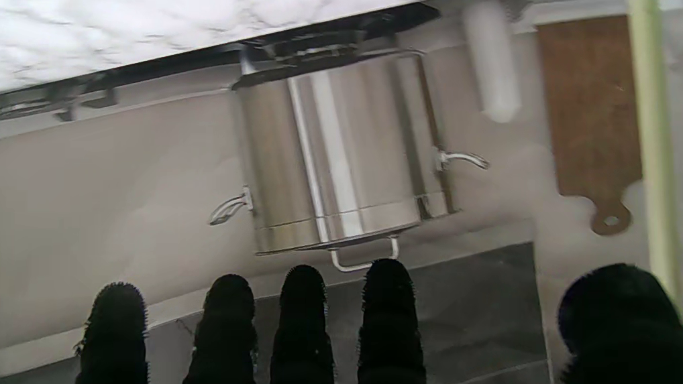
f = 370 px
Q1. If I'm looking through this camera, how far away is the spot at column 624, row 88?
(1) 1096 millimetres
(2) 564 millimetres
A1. (2)

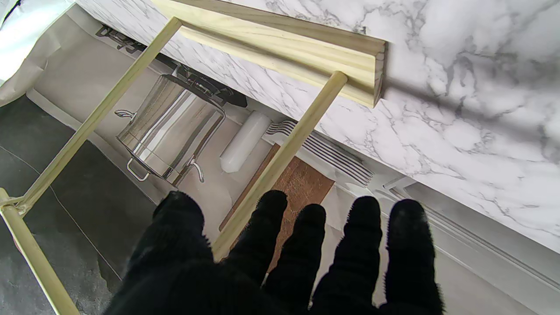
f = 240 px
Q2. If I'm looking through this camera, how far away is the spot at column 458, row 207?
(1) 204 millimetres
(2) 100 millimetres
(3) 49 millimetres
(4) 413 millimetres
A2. (4)

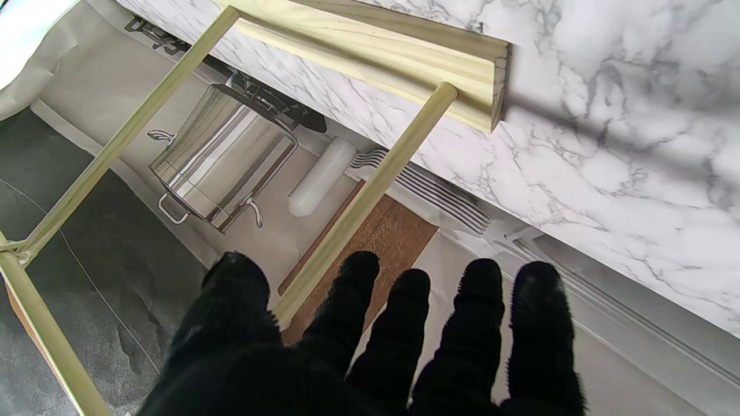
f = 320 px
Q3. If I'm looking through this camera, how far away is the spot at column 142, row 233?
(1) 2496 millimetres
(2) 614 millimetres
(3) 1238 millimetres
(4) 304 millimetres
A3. (2)

